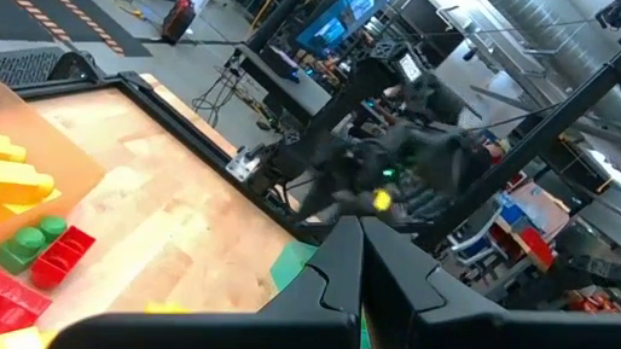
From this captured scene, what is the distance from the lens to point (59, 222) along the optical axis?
0.440m

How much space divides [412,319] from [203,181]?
2.412 feet

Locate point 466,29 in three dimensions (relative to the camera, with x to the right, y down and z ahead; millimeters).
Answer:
(1845, -1710, 4541)

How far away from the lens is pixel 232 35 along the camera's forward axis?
14.577 ft

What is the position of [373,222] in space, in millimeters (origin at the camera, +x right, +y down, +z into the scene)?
(16, 12, 101)

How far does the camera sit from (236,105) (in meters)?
3.590

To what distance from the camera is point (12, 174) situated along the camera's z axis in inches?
16.24

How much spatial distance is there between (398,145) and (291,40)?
36.59 inches

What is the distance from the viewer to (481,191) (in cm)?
77.2

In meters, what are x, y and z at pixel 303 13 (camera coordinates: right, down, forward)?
(-0.022, -0.542, 1.317)

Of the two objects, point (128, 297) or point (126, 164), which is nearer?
point (128, 297)

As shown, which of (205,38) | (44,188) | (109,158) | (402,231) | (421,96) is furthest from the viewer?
(205,38)

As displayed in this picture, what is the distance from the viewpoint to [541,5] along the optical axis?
3.658 m

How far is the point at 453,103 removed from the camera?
498mm

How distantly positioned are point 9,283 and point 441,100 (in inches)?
19.56

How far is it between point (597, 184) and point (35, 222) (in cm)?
547.7

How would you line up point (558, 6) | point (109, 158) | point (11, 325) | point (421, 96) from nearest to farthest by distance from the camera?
point (11, 325) < point (421, 96) < point (109, 158) < point (558, 6)

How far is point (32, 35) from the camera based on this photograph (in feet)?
7.114

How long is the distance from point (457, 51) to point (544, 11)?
1.094 m

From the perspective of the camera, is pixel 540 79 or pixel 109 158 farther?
pixel 540 79

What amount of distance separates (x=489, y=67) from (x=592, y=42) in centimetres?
115.3

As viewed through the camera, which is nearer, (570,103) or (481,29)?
(570,103)

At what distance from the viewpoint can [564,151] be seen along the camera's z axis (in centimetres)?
453.1
